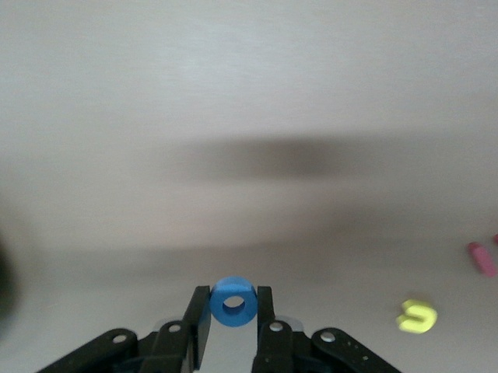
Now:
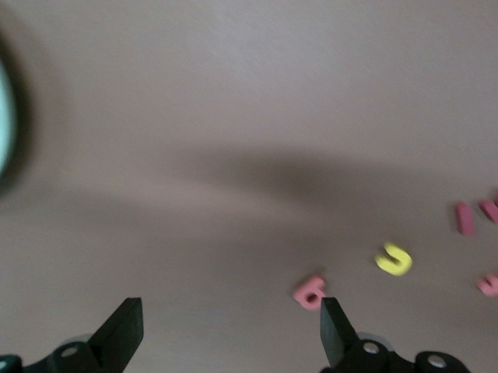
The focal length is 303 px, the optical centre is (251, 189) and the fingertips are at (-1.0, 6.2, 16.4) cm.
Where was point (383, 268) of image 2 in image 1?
[406, 328]
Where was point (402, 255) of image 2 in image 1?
[425, 310]
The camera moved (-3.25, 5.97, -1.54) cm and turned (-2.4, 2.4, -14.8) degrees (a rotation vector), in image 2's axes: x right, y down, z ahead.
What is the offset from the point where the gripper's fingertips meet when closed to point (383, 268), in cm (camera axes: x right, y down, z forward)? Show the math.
Match in image 1: (406, 328)
Lens distortion: small
Corrected for the turn = (406, 328) rotated by (2.4, -2.4, 14.8) degrees = (350, 343)
Parallax in y = 343 - 268 = 75 px
Pixels from centre = 343 - 189 = 154 px
Depth = (focal length · move down - pixels from centre · move ahead) / parallax = (303 · 5.97 - 154 · (-1.54)) / 75 = (1808.91 - (-237.16)) / 75 = 2046.07 / 75 = 27.3 cm
Right of the camera = (x - centre x) · depth / focal length = (383 - 251) · 27.3 / 303 = 11.9 cm
Down from the camera = (y - centre y) · depth / focal length = (268 - 189) · 27.3 / 303 = 7.1 cm
From the fingertips = (right, down, depth) - fingertips = (11.9, 7.1, 27.3) - (-1.0, 6.2, 16.4) = (12.9, 0.9, 10.9) cm
Would closing now pinch that exact spot? no
